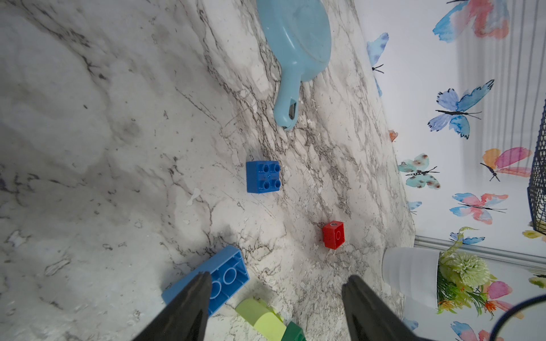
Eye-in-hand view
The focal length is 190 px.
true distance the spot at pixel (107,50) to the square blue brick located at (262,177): 147 millimeters
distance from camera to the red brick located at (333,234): 292 millimeters
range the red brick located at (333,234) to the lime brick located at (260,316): 156 millimeters
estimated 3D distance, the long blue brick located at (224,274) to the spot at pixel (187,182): 80 millimeters
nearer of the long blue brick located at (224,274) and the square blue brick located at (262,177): the long blue brick
